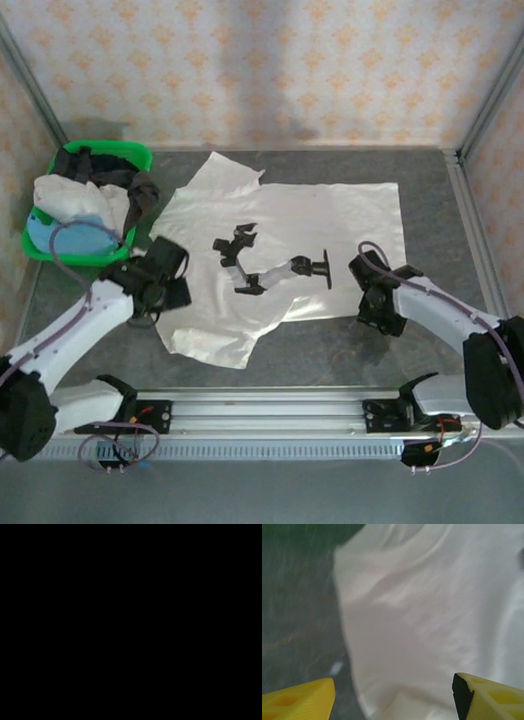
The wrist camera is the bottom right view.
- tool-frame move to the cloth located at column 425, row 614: 3.6cm to the right, 0.2cm up, 9.7cm forward
